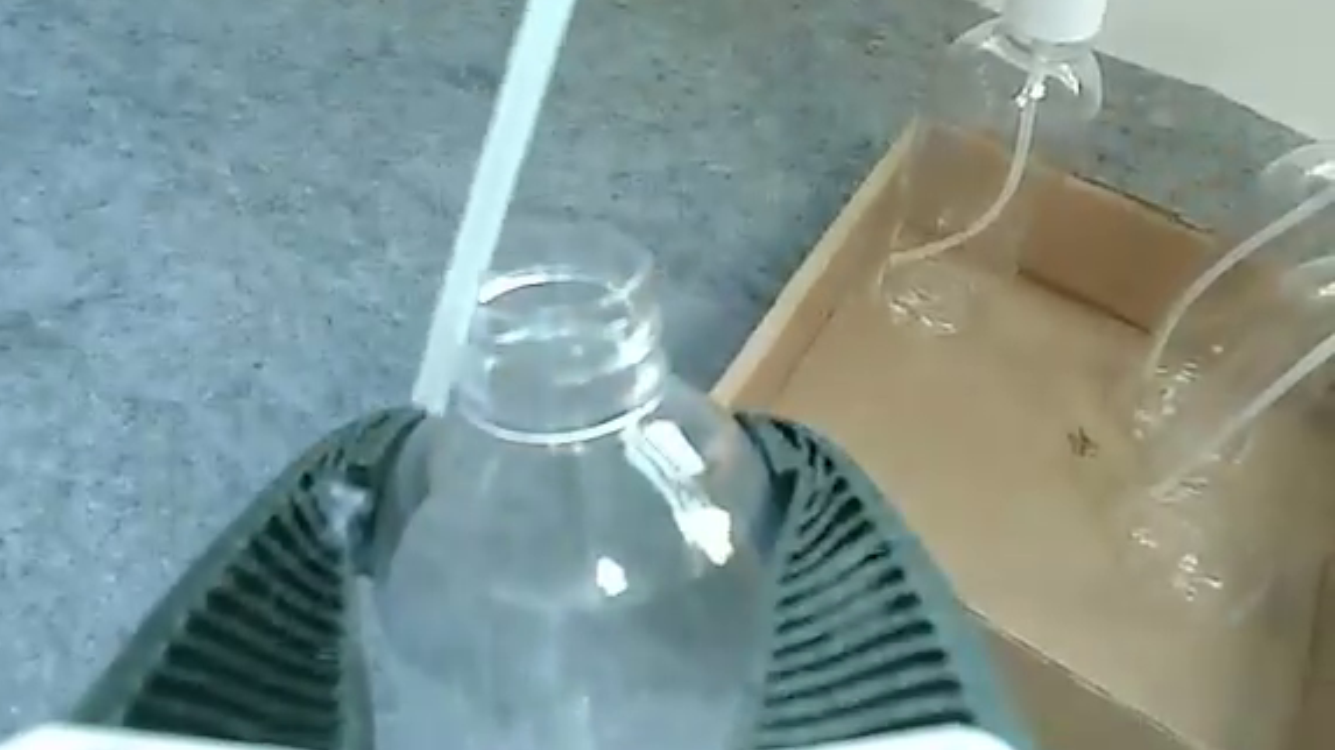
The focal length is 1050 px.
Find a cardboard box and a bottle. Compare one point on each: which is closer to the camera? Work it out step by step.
Cardboard box: pixel (1191, 692), depth ≈ 24.3 cm
Bottle: pixel (1012, 110), depth ≈ 26.9 cm
Comparison: 24.3 < 26.9
Closer: cardboard box
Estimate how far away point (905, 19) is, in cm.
45.2
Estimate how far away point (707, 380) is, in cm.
29.5
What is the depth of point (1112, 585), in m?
0.262
